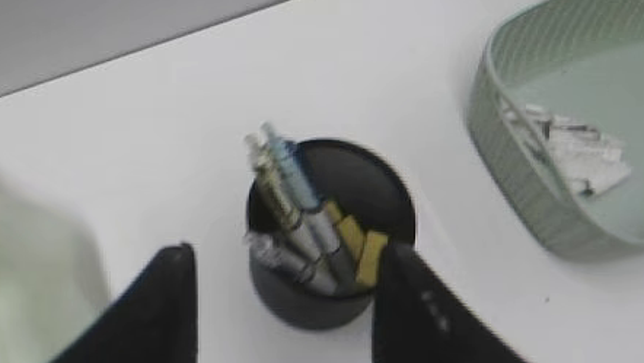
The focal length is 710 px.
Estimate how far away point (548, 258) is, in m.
0.436
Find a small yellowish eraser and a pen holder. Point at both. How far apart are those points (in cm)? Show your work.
Small yellowish eraser: at (348, 229), depth ≈ 39.1 cm
Pen holder: at (346, 174), depth ≈ 37.0 cm
Gap in the image plane ≈ 3.2 cm
Depth gap = 39.1 - 37.0 = 2.1 cm
Total distance = √(gap in the image plane² + depth gap²) = √(3.2² + 2.1²) = 3.8 cm
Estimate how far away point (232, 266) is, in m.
0.428
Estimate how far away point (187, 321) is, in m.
0.105
